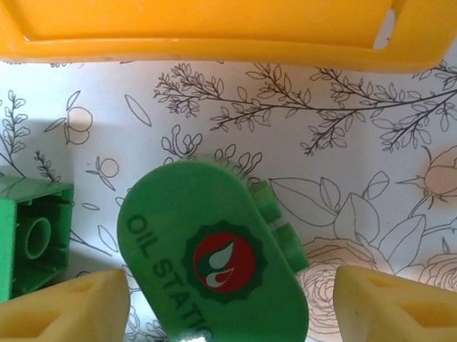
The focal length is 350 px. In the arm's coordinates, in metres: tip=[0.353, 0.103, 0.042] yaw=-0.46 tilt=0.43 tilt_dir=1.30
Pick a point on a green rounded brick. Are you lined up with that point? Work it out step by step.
Green rounded brick: pixel (207, 258)
Spot straight below the gripper: (231, 283)
Offset right in the image ≈ -0.005 m
Offset up in the image ≈ 0.008 m
Image right, in the arm's axes = (cos(yaw), sin(yaw)) = (cos(-0.46), sin(-0.46)) = (0.896, -0.444)
Image up, in the arm's axes = (-sin(yaw), cos(yaw)) = (0.444, 0.896)
Move = offset right · image right + offset up · image up = -0.005 · (0.896, -0.444) + 0.008 · (0.444, 0.896) = (-0.001, 0.009) m
Goal = tip + move = (0.353, 0.103) + (-0.001, 0.009) = (0.352, 0.112) m
Distance to move = √((-0.001)² + 0.009²) = 0.009 m
Lined up (within 0.02 m)? 0.009 < 0.02, so yes
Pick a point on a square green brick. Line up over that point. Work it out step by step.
Square green brick: pixel (5, 236)
Spot straight below the gripper: (231, 283)
Offset right in the image ≈ -0.061 m
Offset up in the image ≈ 0.013 m
Image right, in the arm's axes = (cos(yaw), sin(yaw)) = (cos(-0.46), sin(-0.46)) = (0.896, -0.444)
Image up, in the arm's axes = (-sin(yaw), cos(yaw)) = (0.444, 0.896)
Move = offset right · image right + offset up · image up = -0.061 · (0.896, -0.444) + 0.013 · (0.444, 0.896) = (-0.049, 0.039) m
Goal = tip + move = (0.353, 0.103) + (-0.049, 0.039) = (0.304, 0.142) m
Distance to move = √((-0.049)² + 0.039²) = 0.063 m
Lined up to begin with (within 0.02 m)? 0.063 ≥ 0.02, so no
